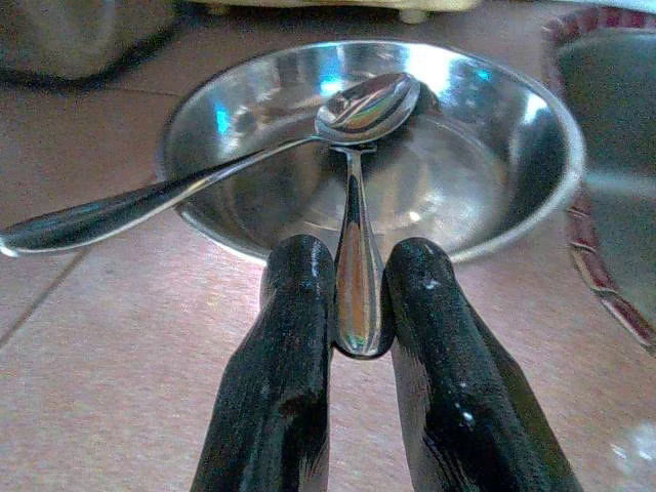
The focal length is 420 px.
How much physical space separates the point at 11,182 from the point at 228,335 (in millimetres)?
152

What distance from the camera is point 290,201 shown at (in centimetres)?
18.6

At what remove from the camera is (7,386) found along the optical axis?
0.132 meters

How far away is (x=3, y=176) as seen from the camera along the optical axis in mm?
207

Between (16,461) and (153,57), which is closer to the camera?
(16,461)

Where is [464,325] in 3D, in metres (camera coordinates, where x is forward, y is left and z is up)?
(0.068, -0.022, -0.013)

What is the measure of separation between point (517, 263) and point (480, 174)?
4.7 cm

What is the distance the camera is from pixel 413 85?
197 millimetres

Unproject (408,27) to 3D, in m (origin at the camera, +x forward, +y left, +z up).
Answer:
(0.296, -0.056, 0.157)

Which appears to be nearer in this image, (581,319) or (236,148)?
(581,319)

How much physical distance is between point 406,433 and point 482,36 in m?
0.292

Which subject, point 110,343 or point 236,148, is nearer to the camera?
point 110,343

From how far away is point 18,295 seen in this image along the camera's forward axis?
15.6 centimetres

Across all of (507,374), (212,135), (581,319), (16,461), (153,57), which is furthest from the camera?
(153,57)

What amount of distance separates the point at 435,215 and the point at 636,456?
99 mm

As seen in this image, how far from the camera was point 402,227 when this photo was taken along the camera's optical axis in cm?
17.3

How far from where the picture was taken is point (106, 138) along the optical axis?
0.731ft

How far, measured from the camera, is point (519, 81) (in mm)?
182

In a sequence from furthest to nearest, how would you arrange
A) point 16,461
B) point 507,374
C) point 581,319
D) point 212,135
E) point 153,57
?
point 153,57 > point 212,135 > point 581,319 > point 16,461 > point 507,374

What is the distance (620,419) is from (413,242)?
0.085 metres

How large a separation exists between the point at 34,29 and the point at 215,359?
0.212m

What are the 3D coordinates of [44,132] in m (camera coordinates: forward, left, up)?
(0.231, 0.161, 0.063)

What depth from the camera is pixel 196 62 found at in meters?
0.276
